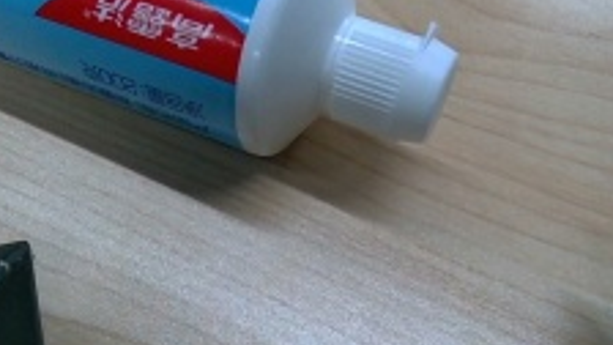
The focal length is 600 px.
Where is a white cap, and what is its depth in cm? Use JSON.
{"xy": [392, 67], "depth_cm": 9.1}
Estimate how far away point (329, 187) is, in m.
0.11
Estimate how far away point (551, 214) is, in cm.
11.0
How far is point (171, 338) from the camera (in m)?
0.10
